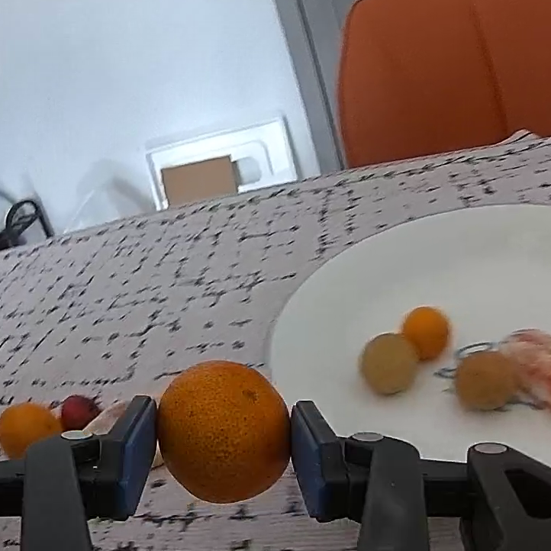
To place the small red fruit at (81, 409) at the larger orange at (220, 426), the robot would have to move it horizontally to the right in the image.
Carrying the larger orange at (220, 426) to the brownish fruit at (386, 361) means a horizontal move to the right in the frame.
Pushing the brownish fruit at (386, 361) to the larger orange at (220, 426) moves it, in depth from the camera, closer
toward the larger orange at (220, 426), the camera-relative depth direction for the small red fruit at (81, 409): closer
